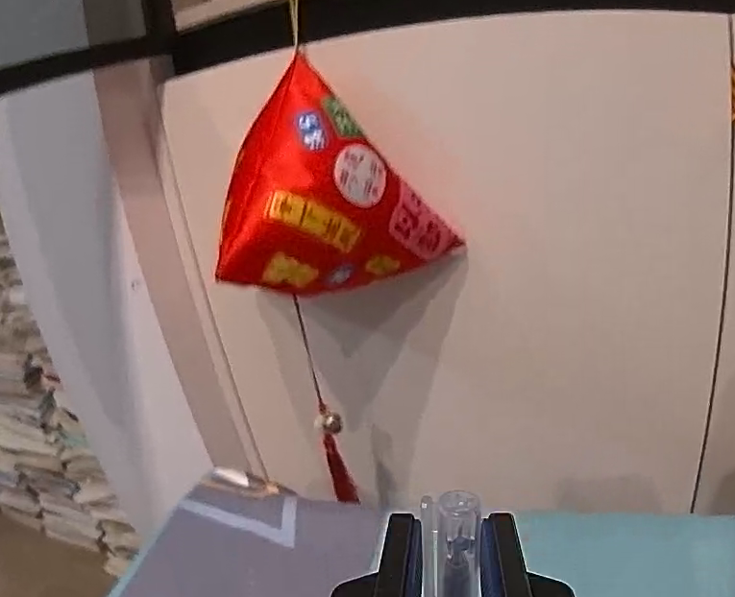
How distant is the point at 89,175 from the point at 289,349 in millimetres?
284

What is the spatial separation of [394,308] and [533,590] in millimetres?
480

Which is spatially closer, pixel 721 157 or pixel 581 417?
pixel 721 157

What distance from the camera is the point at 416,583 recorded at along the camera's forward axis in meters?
0.096

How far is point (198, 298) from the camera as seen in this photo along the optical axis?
2.107 ft

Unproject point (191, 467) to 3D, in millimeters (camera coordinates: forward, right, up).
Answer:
(687, -221, -201)

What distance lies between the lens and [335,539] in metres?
0.366

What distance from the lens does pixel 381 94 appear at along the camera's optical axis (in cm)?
47.9

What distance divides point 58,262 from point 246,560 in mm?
435

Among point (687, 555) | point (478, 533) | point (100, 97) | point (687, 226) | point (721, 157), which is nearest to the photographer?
point (478, 533)

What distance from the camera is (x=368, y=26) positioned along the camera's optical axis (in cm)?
47.5

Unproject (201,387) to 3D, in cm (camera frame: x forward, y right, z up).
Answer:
(65.6, -19.2, -9.7)

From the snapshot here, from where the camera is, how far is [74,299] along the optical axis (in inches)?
24.89

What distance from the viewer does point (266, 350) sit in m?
0.642

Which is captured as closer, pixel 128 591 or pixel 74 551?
pixel 128 591

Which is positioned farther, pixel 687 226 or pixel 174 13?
pixel 174 13

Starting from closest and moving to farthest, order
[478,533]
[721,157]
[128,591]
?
1. [478,533]
2. [128,591]
3. [721,157]

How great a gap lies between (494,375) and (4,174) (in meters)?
0.602

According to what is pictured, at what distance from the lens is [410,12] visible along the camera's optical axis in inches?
18.05

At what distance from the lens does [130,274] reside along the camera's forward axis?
0.582m

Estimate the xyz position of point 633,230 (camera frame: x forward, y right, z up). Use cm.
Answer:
(45.0, 21.5, 6.0)

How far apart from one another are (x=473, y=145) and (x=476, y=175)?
2.6 cm

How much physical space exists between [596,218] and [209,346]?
439 millimetres
